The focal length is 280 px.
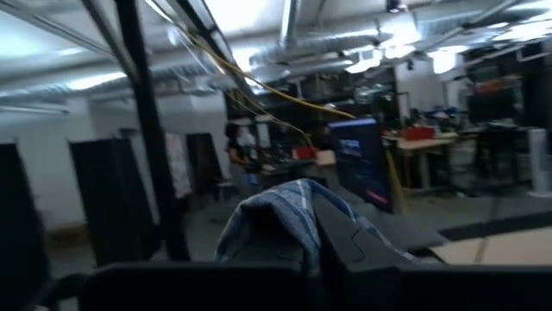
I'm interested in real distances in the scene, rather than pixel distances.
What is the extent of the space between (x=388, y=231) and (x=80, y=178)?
3273 millimetres

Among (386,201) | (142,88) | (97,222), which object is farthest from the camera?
(97,222)

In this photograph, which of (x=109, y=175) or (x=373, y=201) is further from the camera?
(x=109, y=175)

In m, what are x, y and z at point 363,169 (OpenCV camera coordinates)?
(0.362, 0.055, 1.193)

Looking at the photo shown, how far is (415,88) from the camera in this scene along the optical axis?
5.386 m

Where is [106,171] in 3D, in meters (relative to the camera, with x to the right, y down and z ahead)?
(-1.942, 0.166, 3.137)

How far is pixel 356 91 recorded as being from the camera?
18.565ft

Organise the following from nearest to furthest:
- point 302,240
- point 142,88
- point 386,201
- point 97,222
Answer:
point 302,240 → point 142,88 → point 386,201 → point 97,222

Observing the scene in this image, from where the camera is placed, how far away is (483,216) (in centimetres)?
324.5

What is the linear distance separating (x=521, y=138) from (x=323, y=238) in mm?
4904

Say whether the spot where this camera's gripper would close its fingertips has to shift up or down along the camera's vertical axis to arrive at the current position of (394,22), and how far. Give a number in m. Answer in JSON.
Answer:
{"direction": "up", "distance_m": 2.147}

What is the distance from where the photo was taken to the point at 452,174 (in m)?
4.395

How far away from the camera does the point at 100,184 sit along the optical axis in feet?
10.241

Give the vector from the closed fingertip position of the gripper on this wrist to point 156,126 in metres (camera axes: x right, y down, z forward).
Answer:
(-0.275, -0.084, 0.496)

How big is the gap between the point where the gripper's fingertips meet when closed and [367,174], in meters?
1.117

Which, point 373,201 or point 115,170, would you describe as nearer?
point 373,201

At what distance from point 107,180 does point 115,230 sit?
0.576 m

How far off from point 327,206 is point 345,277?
0.109ft

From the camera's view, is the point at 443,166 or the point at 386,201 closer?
the point at 386,201

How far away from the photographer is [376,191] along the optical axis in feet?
3.663

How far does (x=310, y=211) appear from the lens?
0.288 ft

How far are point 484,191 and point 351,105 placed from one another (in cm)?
273.9

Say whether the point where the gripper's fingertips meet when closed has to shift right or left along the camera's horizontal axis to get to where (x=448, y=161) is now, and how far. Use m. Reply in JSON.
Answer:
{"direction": "right", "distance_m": 2.650}

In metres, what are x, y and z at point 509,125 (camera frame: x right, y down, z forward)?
(3.173, -0.426, 3.807)

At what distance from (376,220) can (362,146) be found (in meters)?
0.437

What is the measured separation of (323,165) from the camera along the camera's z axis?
4.038 metres

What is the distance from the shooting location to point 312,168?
13.331 ft
